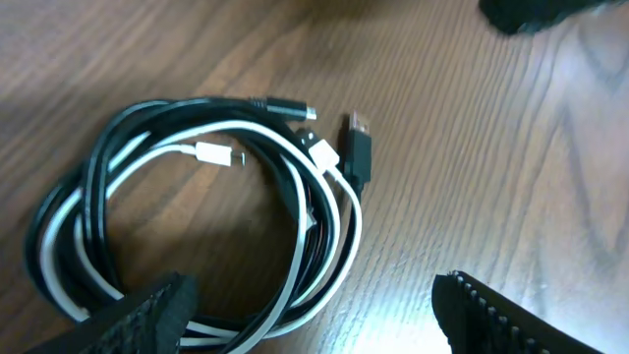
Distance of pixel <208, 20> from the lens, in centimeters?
19.0 centimeters

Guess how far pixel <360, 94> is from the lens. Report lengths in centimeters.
19.4 centimeters

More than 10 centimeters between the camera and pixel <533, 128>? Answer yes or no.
yes

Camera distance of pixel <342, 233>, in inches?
6.6 inches

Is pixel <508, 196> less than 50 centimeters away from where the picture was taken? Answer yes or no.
yes

